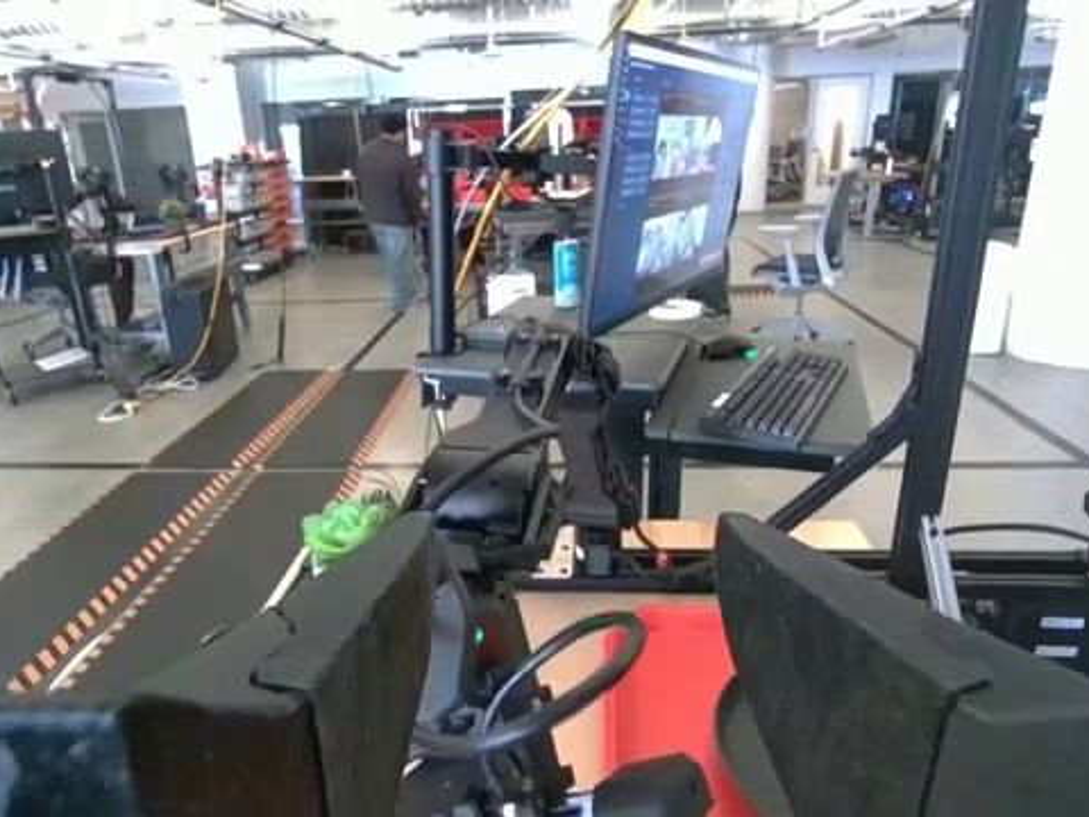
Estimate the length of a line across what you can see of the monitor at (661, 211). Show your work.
Actual span ≈ 43.8 cm
Edges: (645, 309), (689, 47)
Span in pixels = sqrt((689 - 645)^2 + (309 - 47)^2) = 266 px
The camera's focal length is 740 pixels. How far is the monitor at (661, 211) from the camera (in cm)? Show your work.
Distance = focal length * actual span / span in pixels = 740 * 43.8 / 266 = 121.8 cm
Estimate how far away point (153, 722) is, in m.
0.038
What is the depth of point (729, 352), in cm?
153.5
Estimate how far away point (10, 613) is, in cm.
245.3
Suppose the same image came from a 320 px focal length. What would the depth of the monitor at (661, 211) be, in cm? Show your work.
Distance = focal length * actual span / span in pixels = 320 * 43.8 / 266 = 52.7 cm
